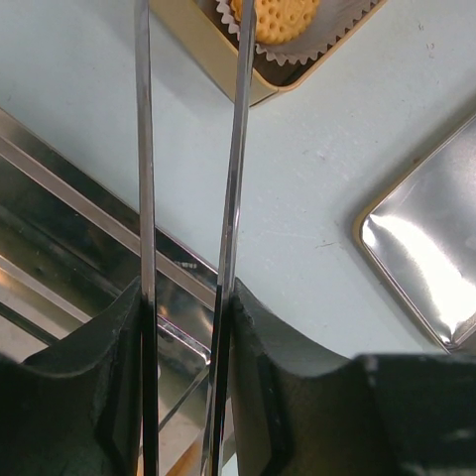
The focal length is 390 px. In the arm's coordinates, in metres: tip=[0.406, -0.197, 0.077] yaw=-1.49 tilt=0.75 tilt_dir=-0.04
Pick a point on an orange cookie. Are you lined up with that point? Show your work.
Orange cookie: at (283, 19)
Spot straight below the gripper: (177, 258)
Offset right in the picture: about 0.049 m
Offset up in the picture: about 0.115 m
Picture right, in the arm's axes = (cos(yaw), sin(yaw)) = (cos(-1.49), sin(-1.49)) = (0.081, -0.997)
Picture up, in the arm's axes = (-sin(yaw), cos(yaw)) = (0.997, 0.081)
Move = offset right * picture right + offset up * picture up = 0.049 * (0.081, -0.997) + 0.115 * (0.997, 0.081) = (0.119, -0.040) m
New position = tip + move = (0.406, -0.197) + (0.119, -0.040) = (0.525, -0.237) m
Distance to move = sqrt(0.119^2 + (-0.040)^2) = 0.126 m
Lined up (within 0.02 m)? 0.126 >= 0.02, so no
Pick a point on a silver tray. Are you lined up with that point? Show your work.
Silver tray: at (434, 237)
Spot straight below the gripper: (177, 258)
Offset right in the picture: about 0.155 m
Offset up in the picture: about 0.007 m
Picture right, in the arm's axes = (cos(yaw), sin(yaw)) = (cos(-1.49), sin(-1.49)) = (0.081, -0.997)
Picture up, in the arm's axes = (-sin(yaw), cos(yaw)) = (0.997, 0.081)
Move = offset right * picture right + offset up * picture up = 0.155 * (0.081, -0.997) + 0.007 * (0.997, 0.081) = (0.020, -0.154) m
New position = tip + move = (0.406, -0.197) + (0.020, -0.154) = (0.426, -0.351) m
Distance to move = sqrt(0.020^2 + (-0.154)^2) = 0.155 m
Lined up (within 0.02 m)? 0.155 >= 0.02, so no
